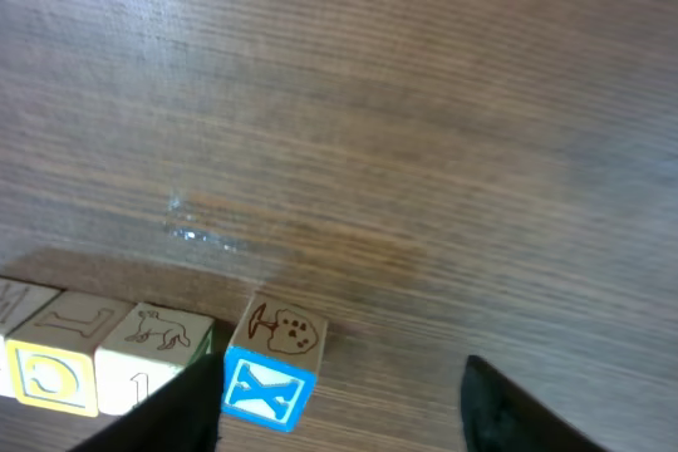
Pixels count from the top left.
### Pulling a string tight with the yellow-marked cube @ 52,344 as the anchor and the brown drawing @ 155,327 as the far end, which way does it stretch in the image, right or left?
right

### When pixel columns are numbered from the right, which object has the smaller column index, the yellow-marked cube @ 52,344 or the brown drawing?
the brown drawing

